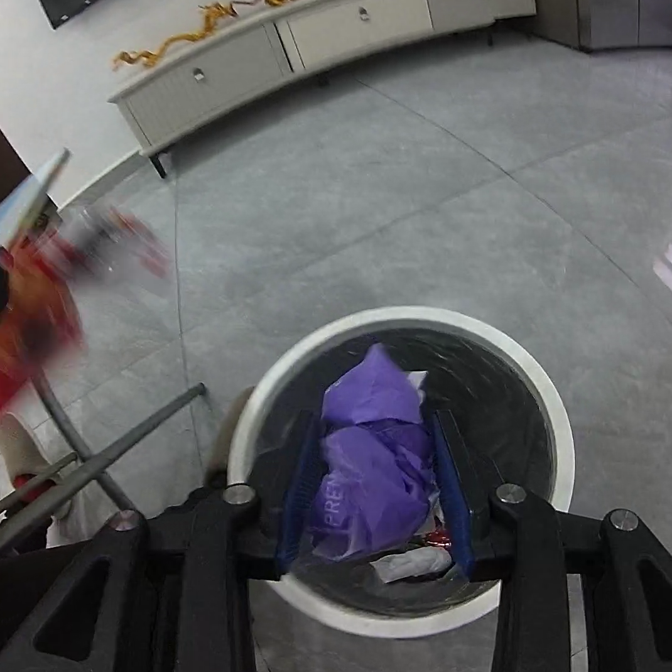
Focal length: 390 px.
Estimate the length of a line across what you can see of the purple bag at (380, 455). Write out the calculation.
Physical span: about 3.2 cm
Opposite edges: (321, 448), (432, 462)
Apparent span = sqrt((432 - 321)^2 + (462 - 448)^2) = 112 px
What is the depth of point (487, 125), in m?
0.945
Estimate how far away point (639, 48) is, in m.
1.212
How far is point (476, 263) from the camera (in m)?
0.673
